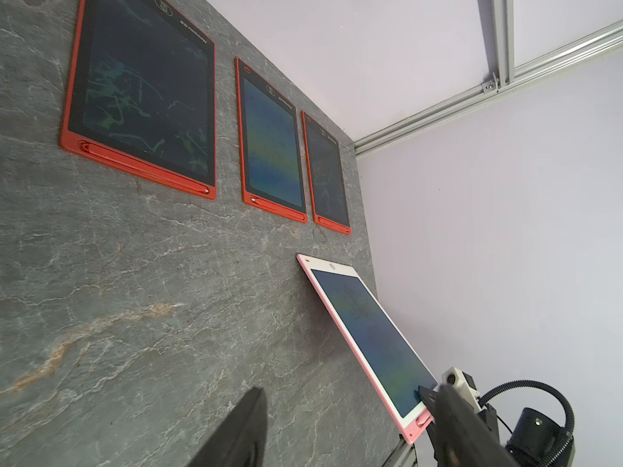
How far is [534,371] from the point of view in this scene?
1.882ft

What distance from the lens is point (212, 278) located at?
1.124 feet

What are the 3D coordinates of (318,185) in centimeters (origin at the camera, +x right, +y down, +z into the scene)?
(1.7, -8.9, 59.1)

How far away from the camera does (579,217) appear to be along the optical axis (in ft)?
1.855

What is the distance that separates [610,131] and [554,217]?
0.643 feet

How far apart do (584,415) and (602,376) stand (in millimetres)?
82

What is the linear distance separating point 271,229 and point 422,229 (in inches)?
18.04

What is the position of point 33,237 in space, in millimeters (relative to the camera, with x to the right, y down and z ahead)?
(-196, 3, 234)

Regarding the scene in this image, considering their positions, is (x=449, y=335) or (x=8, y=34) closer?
(x=8, y=34)

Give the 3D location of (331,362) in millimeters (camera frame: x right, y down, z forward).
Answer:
(36, 200, 488)

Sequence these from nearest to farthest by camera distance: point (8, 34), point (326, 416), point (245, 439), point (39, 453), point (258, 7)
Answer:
1. point (245, 439)
2. point (39, 453)
3. point (8, 34)
4. point (326, 416)
5. point (258, 7)

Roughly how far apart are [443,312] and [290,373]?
451mm

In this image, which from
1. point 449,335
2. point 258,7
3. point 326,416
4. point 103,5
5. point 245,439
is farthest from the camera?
point 449,335

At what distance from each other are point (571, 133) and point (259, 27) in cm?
67.0

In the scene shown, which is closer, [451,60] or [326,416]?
[326,416]

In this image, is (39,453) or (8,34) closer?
(39,453)

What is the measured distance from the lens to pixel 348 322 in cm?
41.5

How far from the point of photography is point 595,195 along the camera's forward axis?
21.85 inches

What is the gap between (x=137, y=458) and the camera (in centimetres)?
24.8

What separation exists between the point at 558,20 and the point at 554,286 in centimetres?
50.1

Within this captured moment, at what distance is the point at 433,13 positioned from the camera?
51.5 centimetres

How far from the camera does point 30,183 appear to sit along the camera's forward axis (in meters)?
0.240

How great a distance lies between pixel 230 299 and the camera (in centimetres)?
35.6
